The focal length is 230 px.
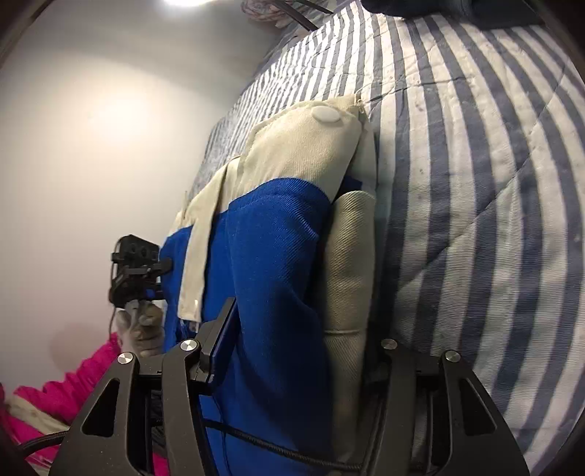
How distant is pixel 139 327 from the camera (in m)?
0.275

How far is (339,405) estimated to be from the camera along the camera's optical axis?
79mm

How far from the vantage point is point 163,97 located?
0.590 meters

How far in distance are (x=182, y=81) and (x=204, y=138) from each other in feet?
0.876

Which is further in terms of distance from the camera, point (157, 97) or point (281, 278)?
point (157, 97)

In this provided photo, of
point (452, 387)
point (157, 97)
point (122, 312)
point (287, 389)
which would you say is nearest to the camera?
point (452, 387)

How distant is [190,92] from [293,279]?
86.5 cm

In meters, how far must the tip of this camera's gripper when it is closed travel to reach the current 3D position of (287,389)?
0.057

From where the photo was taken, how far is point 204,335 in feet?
0.286

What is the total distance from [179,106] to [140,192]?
13.18 inches

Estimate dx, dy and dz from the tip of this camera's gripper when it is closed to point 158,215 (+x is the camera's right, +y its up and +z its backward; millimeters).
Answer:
(-385, 124, -486)

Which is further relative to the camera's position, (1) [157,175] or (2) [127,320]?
(1) [157,175]

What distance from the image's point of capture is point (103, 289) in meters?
0.519

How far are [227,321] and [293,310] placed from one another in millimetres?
36

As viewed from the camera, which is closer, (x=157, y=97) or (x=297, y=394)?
(x=297, y=394)

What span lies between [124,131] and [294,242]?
0.777 metres

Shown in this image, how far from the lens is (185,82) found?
62.6 centimetres

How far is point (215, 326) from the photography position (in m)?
0.092

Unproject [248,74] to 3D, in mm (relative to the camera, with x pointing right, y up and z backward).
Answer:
(-150, 714, -759)

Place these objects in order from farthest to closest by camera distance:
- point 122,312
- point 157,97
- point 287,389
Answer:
1. point 157,97
2. point 122,312
3. point 287,389

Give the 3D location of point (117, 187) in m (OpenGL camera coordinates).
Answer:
(-0.505, 0.171, -0.540)

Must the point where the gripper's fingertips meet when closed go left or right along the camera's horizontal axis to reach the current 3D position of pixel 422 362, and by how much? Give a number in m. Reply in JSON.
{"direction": "right", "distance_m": 0.049}

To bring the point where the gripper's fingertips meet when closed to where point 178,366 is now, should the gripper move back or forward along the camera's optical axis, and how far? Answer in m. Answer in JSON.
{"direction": "back", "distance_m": 0.066}

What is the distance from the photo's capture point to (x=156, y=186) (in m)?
0.609

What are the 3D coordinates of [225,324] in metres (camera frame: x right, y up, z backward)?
(-0.026, -0.036, -0.094)

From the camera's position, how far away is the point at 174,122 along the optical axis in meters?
0.623

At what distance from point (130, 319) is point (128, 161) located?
1.735 ft
